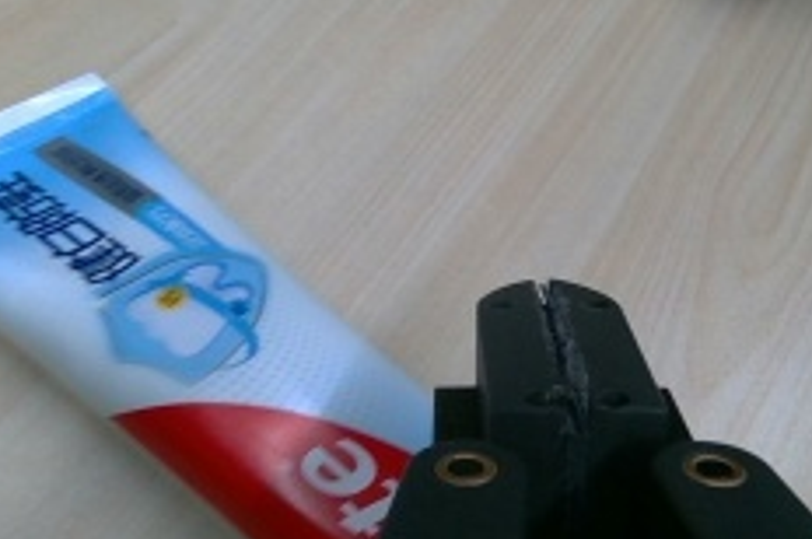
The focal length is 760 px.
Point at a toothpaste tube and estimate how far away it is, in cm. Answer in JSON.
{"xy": [40, 211], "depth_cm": 15.0}
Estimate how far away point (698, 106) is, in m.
0.221
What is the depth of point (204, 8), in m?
0.201
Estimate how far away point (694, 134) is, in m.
0.216
